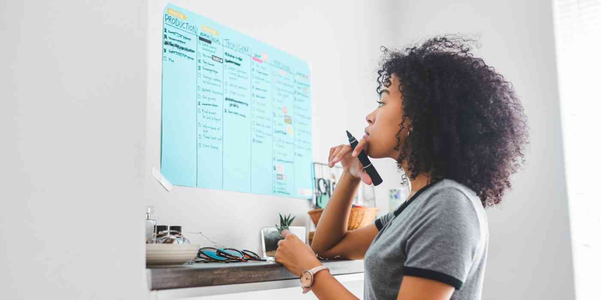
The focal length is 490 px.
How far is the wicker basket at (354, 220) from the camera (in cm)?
179.1
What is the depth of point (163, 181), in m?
1.387
